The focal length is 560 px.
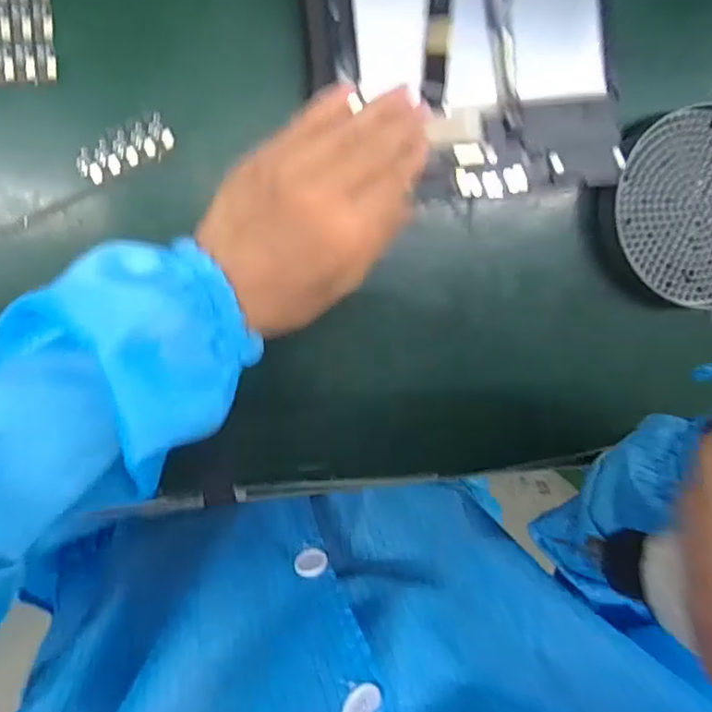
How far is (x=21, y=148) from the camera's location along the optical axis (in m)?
0.263

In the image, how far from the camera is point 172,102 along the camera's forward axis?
27.0cm

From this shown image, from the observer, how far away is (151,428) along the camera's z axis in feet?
0.733

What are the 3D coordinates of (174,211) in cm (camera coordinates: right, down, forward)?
(-9.5, -7.6, 28.1)

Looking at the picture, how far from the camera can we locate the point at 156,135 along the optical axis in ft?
0.892

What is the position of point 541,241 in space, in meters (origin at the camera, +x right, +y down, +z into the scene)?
(0.105, -0.067, 0.320)

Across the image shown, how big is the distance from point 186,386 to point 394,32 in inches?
7.74

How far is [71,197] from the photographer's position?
0.891ft

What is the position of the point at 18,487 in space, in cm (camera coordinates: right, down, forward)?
(-13.0, 4.9, 21.9)

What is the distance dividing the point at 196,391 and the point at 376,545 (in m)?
0.195

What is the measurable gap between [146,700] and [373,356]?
0.184m

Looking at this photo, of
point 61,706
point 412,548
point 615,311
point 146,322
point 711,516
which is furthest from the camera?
point 412,548

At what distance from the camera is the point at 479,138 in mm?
280

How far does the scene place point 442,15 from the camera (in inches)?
10.44

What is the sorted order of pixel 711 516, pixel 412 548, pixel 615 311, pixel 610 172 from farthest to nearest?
pixel 412 548 → pixel 615 311 → pixel 610 172 → pixel 711 516

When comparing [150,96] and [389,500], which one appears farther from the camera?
[389,500]

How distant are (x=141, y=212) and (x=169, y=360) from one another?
0.333 feet

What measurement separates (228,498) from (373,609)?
0.094 metres

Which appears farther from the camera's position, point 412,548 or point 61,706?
point 412,548

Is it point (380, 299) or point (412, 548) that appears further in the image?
point (412, 548)

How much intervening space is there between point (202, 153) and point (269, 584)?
0.241 meters

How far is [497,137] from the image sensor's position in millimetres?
281

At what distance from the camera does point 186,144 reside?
27.5 cm
